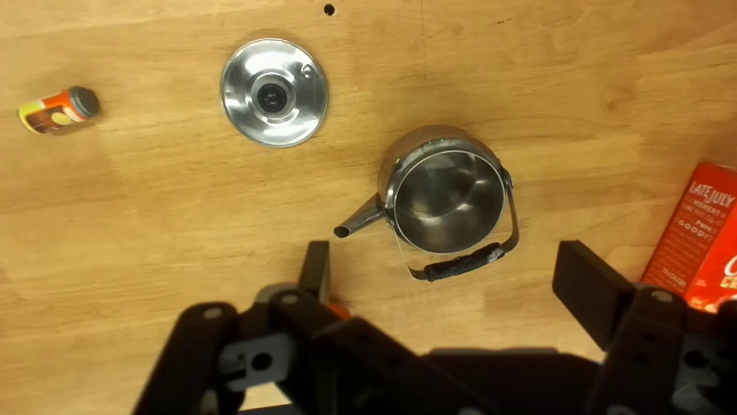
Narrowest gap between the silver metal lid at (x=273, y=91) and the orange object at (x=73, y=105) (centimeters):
11
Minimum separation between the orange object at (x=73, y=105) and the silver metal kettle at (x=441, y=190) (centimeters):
23
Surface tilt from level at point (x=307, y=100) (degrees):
15
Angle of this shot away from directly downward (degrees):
24
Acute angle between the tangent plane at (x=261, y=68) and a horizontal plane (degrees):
14
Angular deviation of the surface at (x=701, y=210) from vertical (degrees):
1
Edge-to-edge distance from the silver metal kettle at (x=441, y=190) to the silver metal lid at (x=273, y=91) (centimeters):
6
